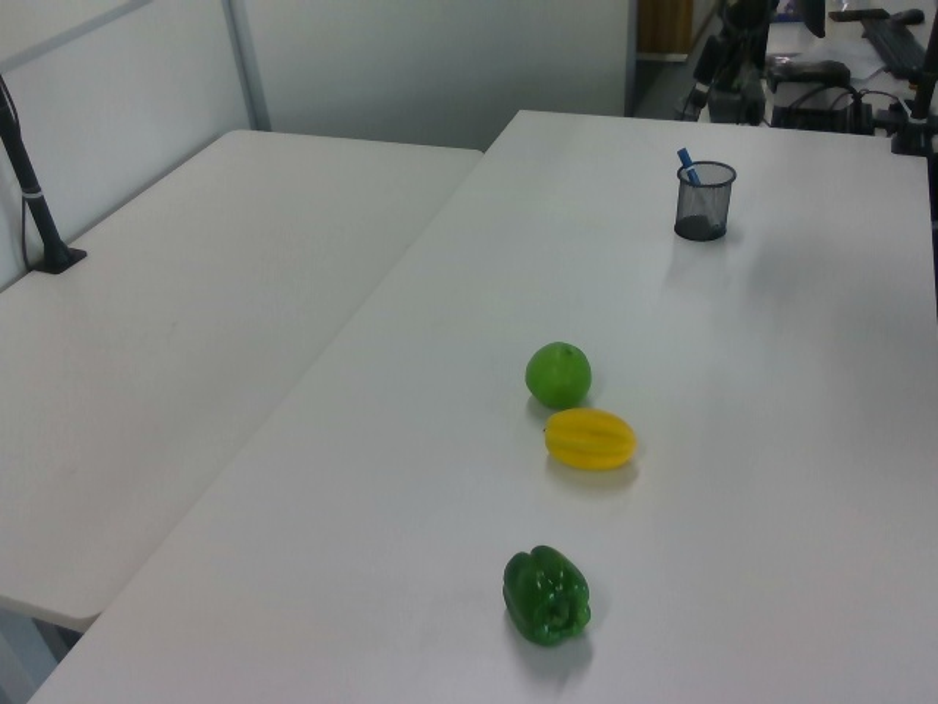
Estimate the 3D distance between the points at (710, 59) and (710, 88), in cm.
5.2
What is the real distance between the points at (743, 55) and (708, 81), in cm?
10.2
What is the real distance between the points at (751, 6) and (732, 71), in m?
0.146
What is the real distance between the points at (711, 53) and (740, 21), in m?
0.053
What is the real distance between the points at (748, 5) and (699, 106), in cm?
14.5
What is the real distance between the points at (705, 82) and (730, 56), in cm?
5.2
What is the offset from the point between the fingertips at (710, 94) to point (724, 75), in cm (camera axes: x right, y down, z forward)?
2.6, -3.3, 1.8
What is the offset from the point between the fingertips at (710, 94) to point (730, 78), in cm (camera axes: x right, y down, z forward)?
3.4, -2.8, 1.5
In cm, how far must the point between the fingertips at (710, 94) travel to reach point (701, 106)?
5.0
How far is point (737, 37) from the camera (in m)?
1.191
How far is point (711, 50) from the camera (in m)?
1.176
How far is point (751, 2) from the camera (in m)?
1.147
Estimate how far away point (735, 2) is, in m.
1.159
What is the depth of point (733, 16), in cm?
116.8
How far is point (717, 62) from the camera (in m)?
1.178
